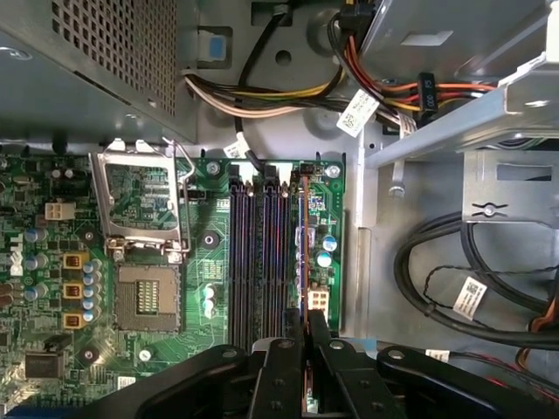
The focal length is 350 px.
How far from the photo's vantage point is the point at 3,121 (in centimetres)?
16.1

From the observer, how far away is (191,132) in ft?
0.686

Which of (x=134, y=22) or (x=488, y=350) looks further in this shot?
(x=488, y=350)

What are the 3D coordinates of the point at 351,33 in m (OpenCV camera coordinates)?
(0.033, -0.082, 0.157)

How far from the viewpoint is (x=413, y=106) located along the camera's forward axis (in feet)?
0.595

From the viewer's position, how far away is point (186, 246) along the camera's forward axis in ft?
0.684

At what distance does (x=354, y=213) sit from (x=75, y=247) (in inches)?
6.89

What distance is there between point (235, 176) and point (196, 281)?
0.071 metres

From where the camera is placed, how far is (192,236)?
211 millimetres

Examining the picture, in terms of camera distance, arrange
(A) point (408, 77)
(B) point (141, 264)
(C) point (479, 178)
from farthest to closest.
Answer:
(B) point (141, 264) → (A) point (408, 77) → (C) point (479, 178)

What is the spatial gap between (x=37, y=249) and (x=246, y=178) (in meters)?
0.141

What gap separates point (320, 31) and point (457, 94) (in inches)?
3.59

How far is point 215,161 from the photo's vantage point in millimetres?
208

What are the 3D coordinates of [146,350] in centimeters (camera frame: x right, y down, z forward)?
(-8.3, 8.5, 21.3)

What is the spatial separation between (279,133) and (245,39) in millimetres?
63

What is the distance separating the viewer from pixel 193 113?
0.697 ft

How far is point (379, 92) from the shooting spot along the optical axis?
178mm

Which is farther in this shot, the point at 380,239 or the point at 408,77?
the point at 380,239

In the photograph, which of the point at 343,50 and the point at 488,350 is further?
the point at 488,350

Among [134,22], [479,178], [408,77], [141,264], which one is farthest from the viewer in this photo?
[141,264]

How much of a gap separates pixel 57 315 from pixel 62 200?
0.240 feet

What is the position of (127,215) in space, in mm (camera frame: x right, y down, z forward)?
(-93, 1, 212)

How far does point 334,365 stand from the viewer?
0.100 metres
